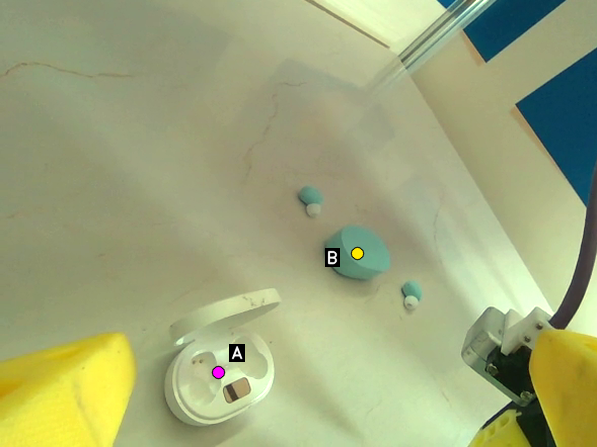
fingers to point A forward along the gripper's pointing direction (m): 0.07
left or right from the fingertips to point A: left
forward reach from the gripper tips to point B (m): 0.20
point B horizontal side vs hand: right
